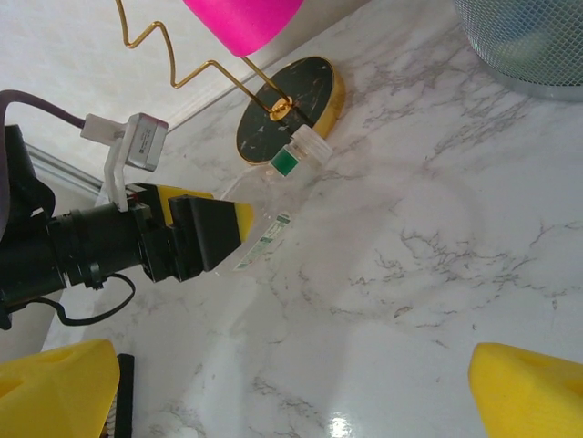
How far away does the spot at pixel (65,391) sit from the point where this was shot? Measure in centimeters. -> 7 cm
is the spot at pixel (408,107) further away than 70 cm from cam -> nope
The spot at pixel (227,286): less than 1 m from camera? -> yep
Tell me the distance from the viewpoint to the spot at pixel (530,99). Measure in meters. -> 0.26 m
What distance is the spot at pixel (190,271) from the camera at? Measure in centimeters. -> 28 cm
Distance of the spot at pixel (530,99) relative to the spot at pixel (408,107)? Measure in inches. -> 4 in
